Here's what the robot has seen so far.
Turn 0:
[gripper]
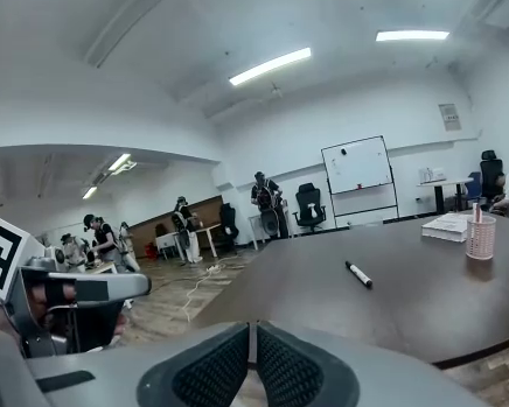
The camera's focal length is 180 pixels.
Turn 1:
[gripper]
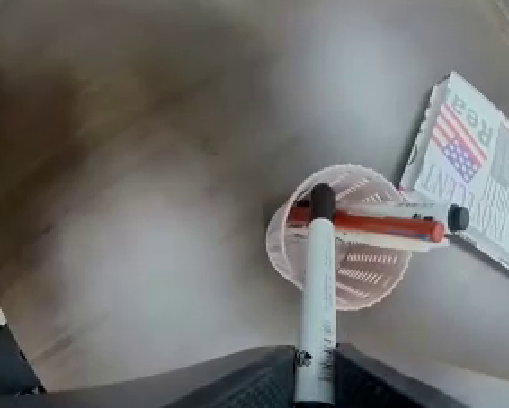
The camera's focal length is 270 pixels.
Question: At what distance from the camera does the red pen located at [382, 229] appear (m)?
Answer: approx. 0.14 m

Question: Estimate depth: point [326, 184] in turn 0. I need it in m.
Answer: approx. 3.55 m

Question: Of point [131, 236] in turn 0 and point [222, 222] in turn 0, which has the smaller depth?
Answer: point [222, 222] in turn 0

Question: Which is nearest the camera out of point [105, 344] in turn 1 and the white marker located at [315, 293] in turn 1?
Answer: the white marker located at [315, 293] in turn 1

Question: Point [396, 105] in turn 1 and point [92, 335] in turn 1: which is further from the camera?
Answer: point [396, 105] in turn 1

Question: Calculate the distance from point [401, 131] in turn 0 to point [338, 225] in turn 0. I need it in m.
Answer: approx. 2.28 m

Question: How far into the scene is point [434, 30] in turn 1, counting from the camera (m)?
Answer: approx. 0.30 m

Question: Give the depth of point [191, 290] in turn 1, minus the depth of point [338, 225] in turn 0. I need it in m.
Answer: -3.16 m

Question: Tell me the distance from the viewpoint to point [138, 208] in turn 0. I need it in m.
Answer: approx. 5.68 m

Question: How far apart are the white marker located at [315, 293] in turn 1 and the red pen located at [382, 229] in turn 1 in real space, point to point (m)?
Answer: approx. 0.06 m

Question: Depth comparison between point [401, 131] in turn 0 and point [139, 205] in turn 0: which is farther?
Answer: point [139, 205] in turn 0

